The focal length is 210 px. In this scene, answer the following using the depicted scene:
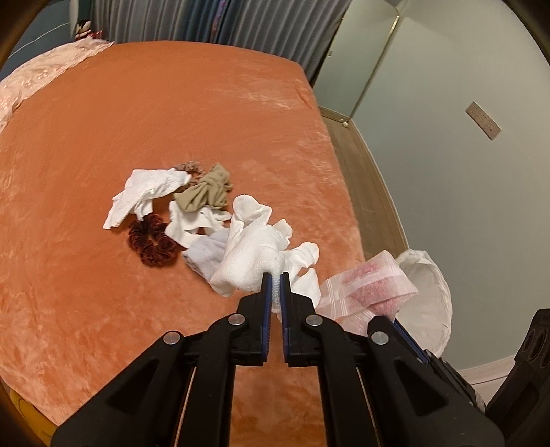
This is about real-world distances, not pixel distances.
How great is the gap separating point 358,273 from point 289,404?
0.701ft

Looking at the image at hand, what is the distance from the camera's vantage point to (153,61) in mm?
618

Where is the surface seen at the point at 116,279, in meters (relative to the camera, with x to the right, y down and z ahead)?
(-0.221, 0.077, 0.225)

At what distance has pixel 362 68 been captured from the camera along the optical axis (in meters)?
1.46

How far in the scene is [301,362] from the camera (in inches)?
2.60

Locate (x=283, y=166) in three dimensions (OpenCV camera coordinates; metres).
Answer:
(0.016, -0.124, 0.447)

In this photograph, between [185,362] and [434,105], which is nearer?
[185,362]

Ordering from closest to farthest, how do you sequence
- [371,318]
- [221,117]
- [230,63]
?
[371,318] < [221,117] < [230,63]

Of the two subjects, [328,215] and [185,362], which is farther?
[328,215]

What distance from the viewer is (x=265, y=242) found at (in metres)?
0.15

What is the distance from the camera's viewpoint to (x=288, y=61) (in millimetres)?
1052

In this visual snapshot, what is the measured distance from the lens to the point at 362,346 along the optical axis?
68 mm

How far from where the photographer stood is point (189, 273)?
27.1 centimetres

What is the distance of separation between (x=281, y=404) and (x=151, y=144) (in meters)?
0.51

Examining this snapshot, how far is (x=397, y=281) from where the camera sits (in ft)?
0.42

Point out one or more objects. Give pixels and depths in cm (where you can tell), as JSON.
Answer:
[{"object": "spotted scrunchie", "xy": [189, 167], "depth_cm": 35.1}, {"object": "white rag", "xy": [193, 224], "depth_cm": 29.3}, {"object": "maroon scrunchie", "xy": [151, 241], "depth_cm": 26.0}, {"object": "orange bedspread", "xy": [103, 120]}, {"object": "crumpled white tissue", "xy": [251, 261], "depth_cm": 13.5}, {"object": "wrapper", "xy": [368, 289], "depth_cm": 13.7}]

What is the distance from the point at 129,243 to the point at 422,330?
64.8 centimetres

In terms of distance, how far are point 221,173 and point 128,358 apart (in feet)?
1.04
